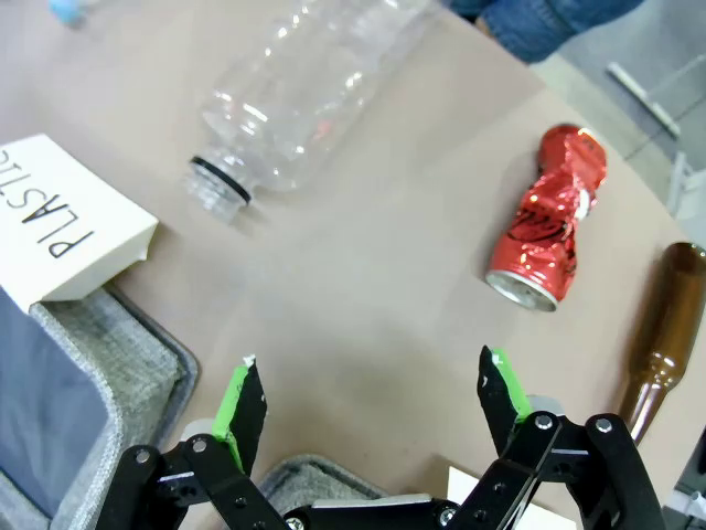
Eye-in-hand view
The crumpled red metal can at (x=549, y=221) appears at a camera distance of 0.229 metres.
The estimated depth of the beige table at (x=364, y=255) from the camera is 0.257 metres.
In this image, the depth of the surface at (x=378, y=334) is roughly 0.253 metres.
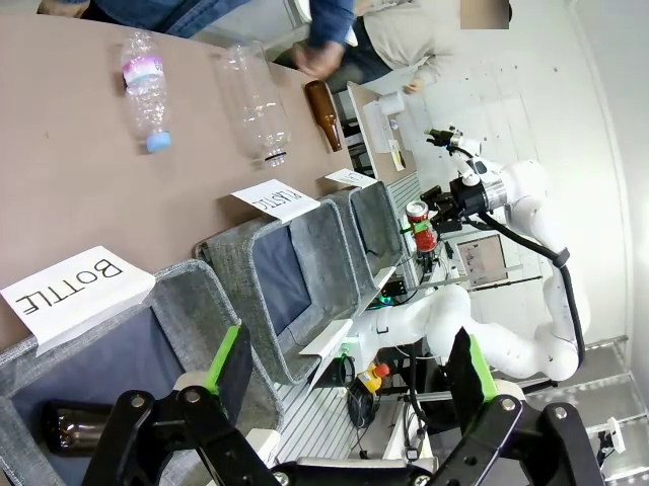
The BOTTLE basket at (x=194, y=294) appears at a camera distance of 0.404 metres.
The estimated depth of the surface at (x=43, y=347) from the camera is 0.221 metres.
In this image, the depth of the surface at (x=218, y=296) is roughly 0.386 metres.
